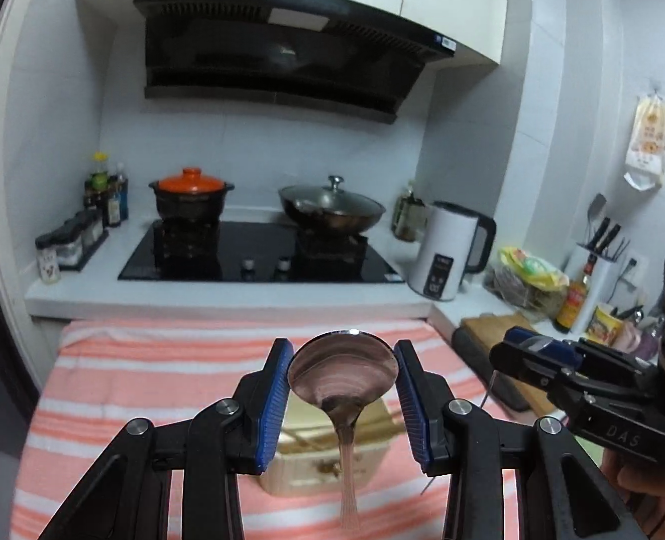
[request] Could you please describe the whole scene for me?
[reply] This is a kitchen with a black stovetop holding a dark pot with an orange lid and a covered pan, beneath a black range hood. A white kettle, bottles and utensils stand on the light counter. In the foreground, a black gripper with blue pads is above a table with a pink and white striped cloth and a pale container on it.
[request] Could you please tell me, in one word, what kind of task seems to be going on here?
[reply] Grasping
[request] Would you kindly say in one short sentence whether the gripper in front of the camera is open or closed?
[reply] The gripper is closed around a metal ladle or spoon.
[request] camera to the polished steel spoon at (x=341, y=380) distance pls
I need it in millimetres.
[reply] 105
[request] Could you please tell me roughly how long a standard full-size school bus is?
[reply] About 11 to 14 metres
[request] the surface at (x=309, y=446) vs the surface at (x=215, y=421), which is further away
[reply] surface at (x=309, y=446)
